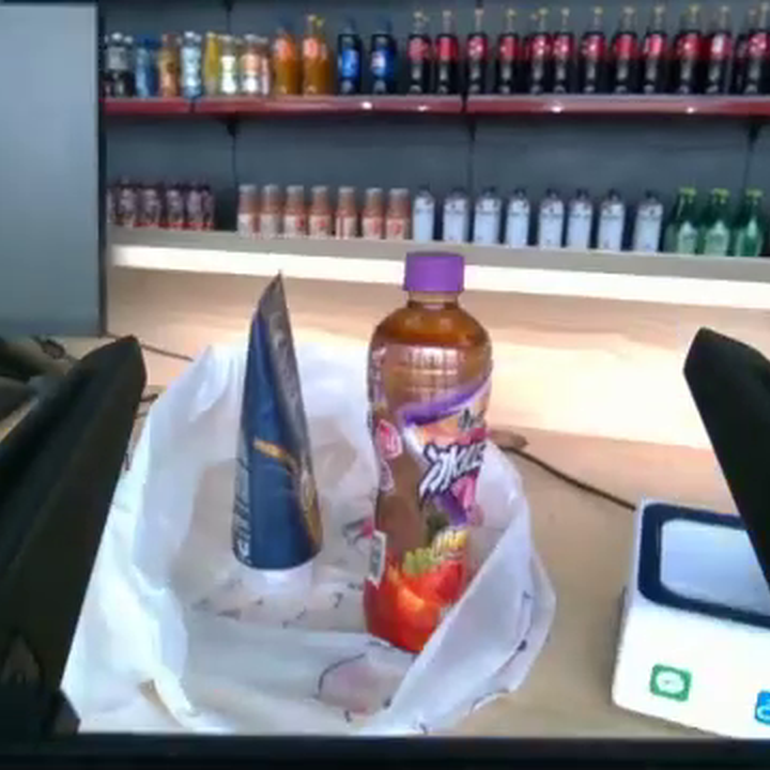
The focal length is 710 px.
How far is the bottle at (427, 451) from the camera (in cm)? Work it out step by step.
True size ≈ 5.3 cm
Edge pixels: (377, 451), (484, 453)
Size in pixels = sqrt((484 - 377)^2 + (453 - 451)^2) = 107 px
Distance from the camera = focal length * true size / size in pixels = 710 * 5.3 / 107 = 35.2 cm
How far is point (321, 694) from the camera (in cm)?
34.9
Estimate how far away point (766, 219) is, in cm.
173.8
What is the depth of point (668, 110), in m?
1.518
